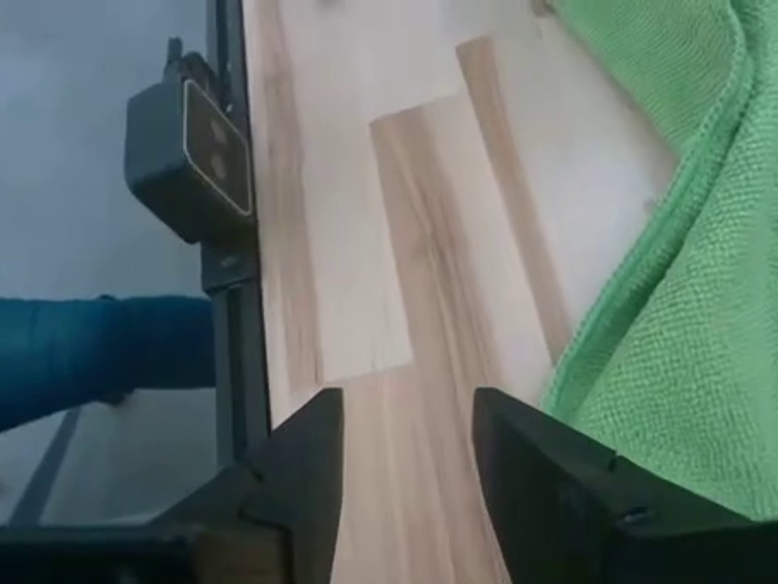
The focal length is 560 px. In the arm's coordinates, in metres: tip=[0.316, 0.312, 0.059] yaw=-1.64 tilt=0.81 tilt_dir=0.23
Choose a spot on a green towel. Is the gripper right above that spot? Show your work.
Green towel: at (727, 375)
Going straight down, the gripper lands at: (458, 459)
Gap right in the picture ≈ 0.079 m
Gap up in the picture ≈ 0.020 m
Picture right, in the arm's axes = (cos(yaw), sin(yaw)) = (cos(-1.64), sin(-1.64)) = (-0.069, -0.998)
Picture up, in the arm's axes = (-sin(yaw), cos(yaw)) = (0.998, -0.069)
Move = gap right * picture right + gap up * picture up = 0.079 * (-0.069, -0.998) + 0.020 * (0.998, -0.069) = (0.015, -0.080) m
Goal = tip + move = (0.316, 0.312) + (0.015, -0.080) = (0.331, 0.232) m
Length of the move = sqrt(0.015^2 + (-0.080)^2) = 0.081 m
Lined up (within 0.02 m)? 0.081 >= 0.02, so no
